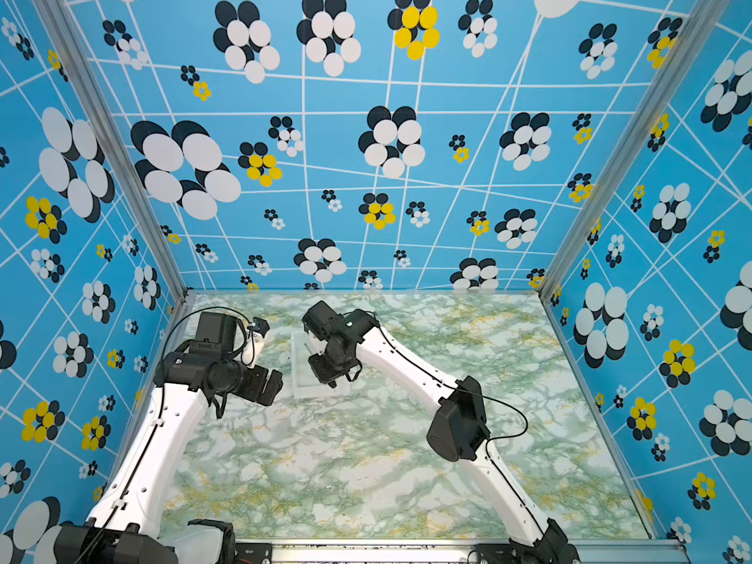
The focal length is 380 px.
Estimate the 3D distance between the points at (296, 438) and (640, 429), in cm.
79.7
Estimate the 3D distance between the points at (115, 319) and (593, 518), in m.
1.18
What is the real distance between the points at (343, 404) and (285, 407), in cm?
14.8
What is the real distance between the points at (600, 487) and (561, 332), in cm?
48.6
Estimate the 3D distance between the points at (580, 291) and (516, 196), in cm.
32.1
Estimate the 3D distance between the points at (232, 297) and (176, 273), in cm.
18.6
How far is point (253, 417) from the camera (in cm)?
95.9
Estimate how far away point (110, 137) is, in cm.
85.7
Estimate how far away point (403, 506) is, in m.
0.82
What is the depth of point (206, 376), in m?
0.53
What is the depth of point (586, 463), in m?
0.87
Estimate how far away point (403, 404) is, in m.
0.98
